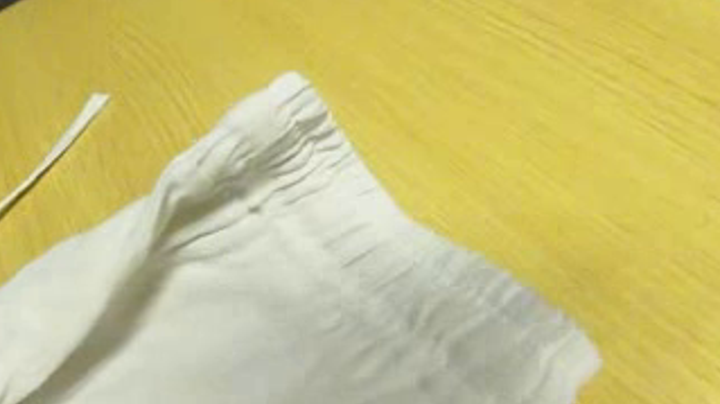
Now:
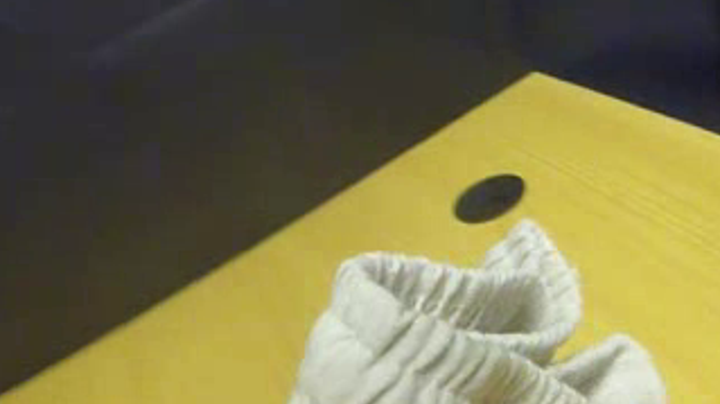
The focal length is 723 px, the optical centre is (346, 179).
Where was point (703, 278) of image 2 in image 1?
[449, 49]
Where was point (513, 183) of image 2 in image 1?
out of view
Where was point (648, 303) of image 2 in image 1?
[381, 67]
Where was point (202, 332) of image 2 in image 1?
out of view
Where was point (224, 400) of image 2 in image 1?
out of view
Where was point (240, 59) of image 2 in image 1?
out of view
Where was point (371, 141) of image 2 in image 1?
out of view
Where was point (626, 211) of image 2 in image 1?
out of view
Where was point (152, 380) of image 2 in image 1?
out of view
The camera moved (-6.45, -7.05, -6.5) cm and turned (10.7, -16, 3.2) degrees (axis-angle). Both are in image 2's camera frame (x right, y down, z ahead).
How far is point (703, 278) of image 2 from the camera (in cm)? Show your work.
Same point in image 1: (449, 49)
Lens distortion: too large to triangulate
Depth ≈ 34.3 cm
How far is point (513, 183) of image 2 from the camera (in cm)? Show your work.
Same point in image 1: out of view, so can't triangulate
Depth ≈ 50.5 cm
